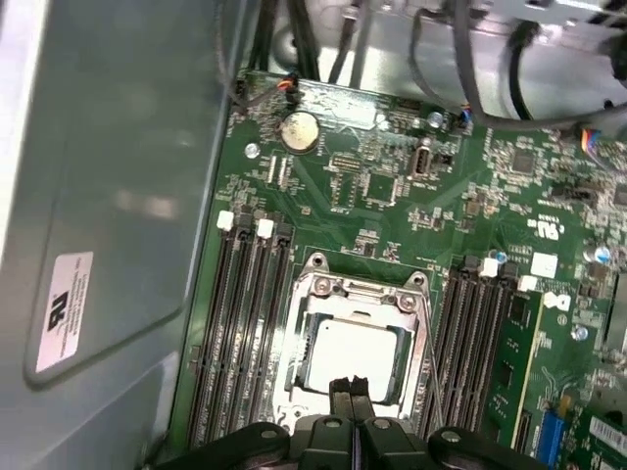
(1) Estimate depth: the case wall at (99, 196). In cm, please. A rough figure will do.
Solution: 11 centimeters
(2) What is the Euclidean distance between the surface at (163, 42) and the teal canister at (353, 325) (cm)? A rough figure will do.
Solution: There isn't a teal canister in this view.
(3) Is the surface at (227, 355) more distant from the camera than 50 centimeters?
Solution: no
